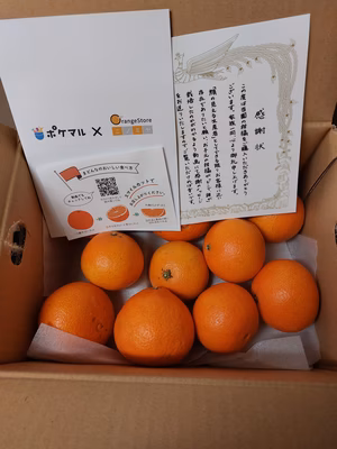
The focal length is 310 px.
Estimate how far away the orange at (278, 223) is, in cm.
42.5
